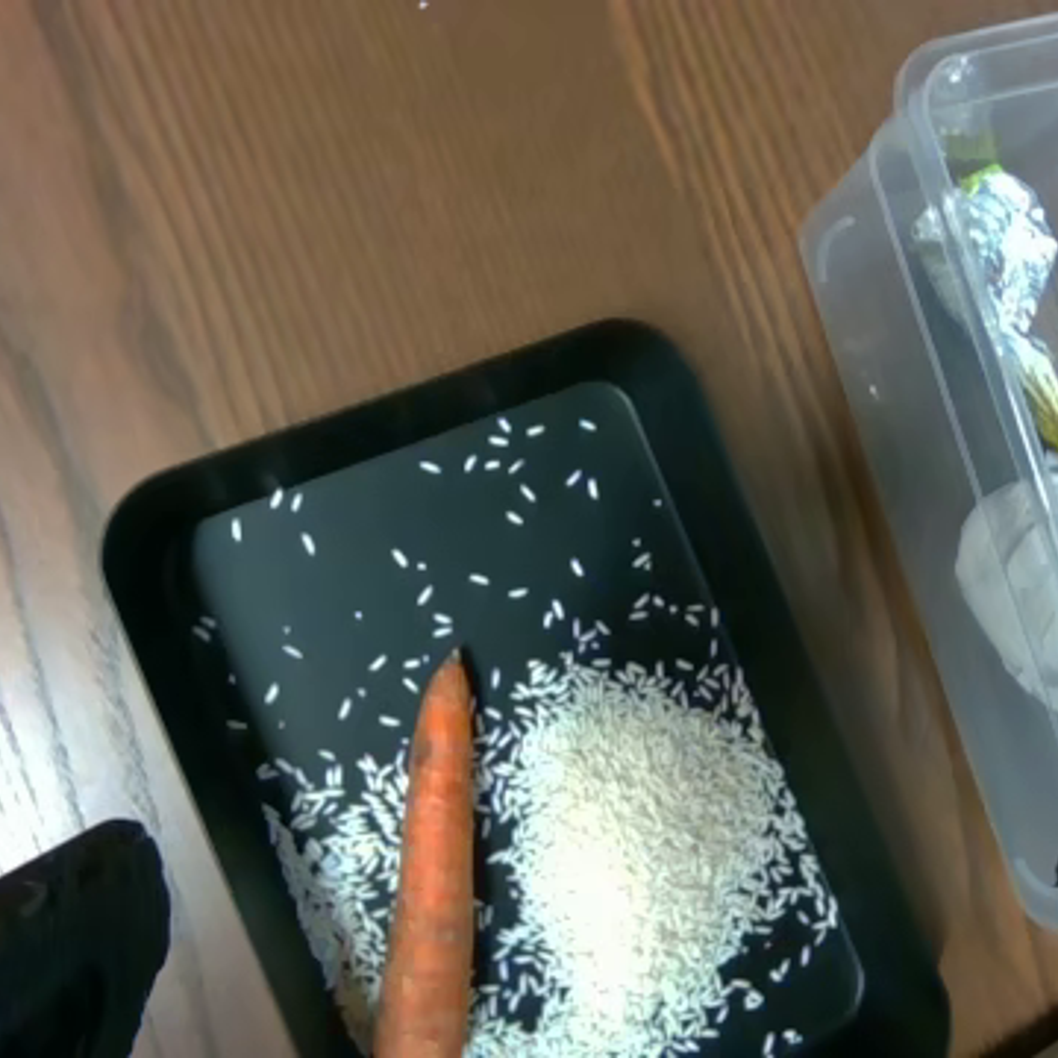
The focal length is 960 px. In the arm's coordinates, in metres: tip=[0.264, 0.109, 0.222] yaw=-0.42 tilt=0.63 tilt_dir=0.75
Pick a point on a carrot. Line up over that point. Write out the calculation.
Carrot: at (430, 953)
Spot straight below the gripper: (411, 712)
Offset right in the image ≈ 0.006 m
Offset up in the image ≈ -0.071 m
Image right, in the arm's axes = (cos(yaw), sin(yaw)) = (cos(-0.42), sin(-0.42)) = (0.913, -0.408)
Image up, in the arm's axes = (-sin(yaw), cos(yaw)) = (0.408, 0.913)
Move = offset right * image right + offset up * image up = 0.006 * (0.913, -0.408) + (-0.071) * (0.408, 0.913) = (-0.023, -0.067) m
Target = tip + move = (0.264, 0.109) + (-0.023, -0.067) = (0.241, 0.042) m
Length of the move = sqrt((-0.023)^2 + (-0.067)^2) = 0.071 m
Already lined up (within 0.02 m)? 0.071 >= 0.02, so no
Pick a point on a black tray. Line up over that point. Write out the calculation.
Black tray: at (606, 377)
Spot straight below the gripper: (411, 712)
Offset right in the image ≈ 0.063 m
Offset up in the image ≈ 0.116 m
Image right, in the arm's axes = (cos(yaw), sin(yaw)) = (cos(-0.42), sin(-0.42)) = (0.913, -0.408)
Image up, in the arm's axes = (-sin(yaw), cos(yaw)) = (0.408, 0.913)
Move = offset right * image right + offset up * image up = 0.063 * (0.913, -0.408) + 0.116 * (0.408, 0.913) = (0.105, 0.080) m
Target = tip + move = (0.264, 0.109) + (0.105, 0.080) = (0.369, 0.189) m
Length of the move = sqrt(0.105^2 + 0.080^2) = 0.132 m
Already lined up (within 0.02 m)? 0.132 >= 0.02, so no
